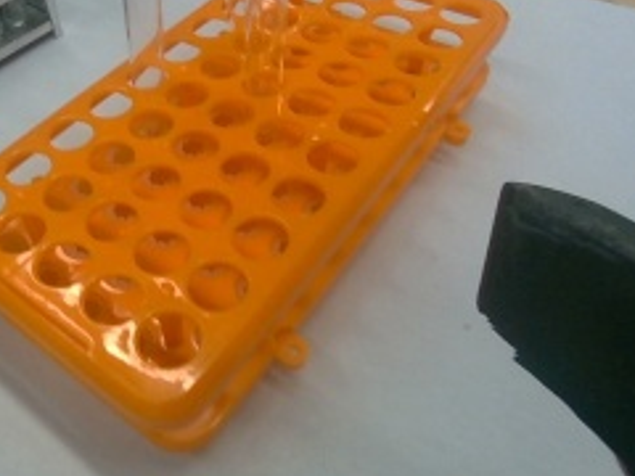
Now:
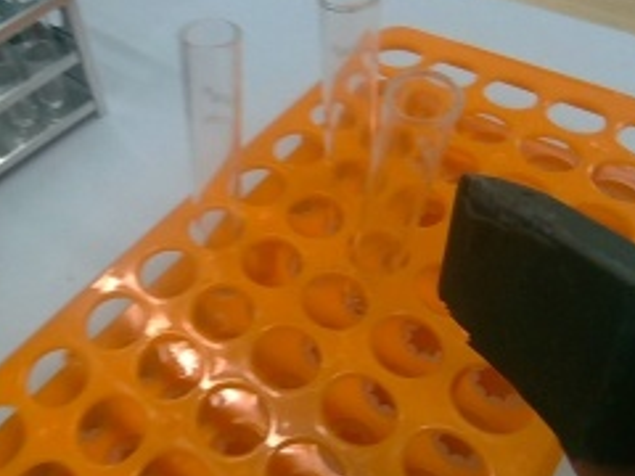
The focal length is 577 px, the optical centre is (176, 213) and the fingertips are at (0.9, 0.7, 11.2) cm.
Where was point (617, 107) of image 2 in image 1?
out of view
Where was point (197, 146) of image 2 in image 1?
[131, 18]
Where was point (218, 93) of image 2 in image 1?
out of view
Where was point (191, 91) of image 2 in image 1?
out of view
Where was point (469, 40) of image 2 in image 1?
out of view
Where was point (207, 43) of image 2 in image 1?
out of view
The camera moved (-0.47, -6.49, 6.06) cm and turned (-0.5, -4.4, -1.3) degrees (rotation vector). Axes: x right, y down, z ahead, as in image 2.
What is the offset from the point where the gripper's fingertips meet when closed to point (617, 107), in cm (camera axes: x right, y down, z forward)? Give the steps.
In image 1: out of view, so can't triangulate
Depth ≈ 19.6 cm
Right of the camera ≈ 15.2 cm
Down from the camera ≈ -3.7 cm
From the fingertips = (right, down, depth) - fingertips = (15.2, -3.7, 19.6) - (0.9, 0.7, 11.2) = (14.3, -4.4, 8.4) cm
Is that point where the fingertips would close? no
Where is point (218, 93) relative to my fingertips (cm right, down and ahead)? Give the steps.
In image 1: out of view, so can't triangulate
Depth ≈ 15.1 cm
Right of the camera = (x - centre x) · depth / focal length = (218 - 176) · 15.1 / 577 = 1.1 cm
Down from the camera = (y - centre y) · depth / focal length = (93 - 213) · 15.1 / 577 = -3.1 cm
From the fingertips = (right, down, depth) - fingertips = (1.1, -3.1, 15.1) - (0.9, 0.7, 11.2) = (0.2, -3.8, 3.9) cm
Is that point where the fingertips would close? no
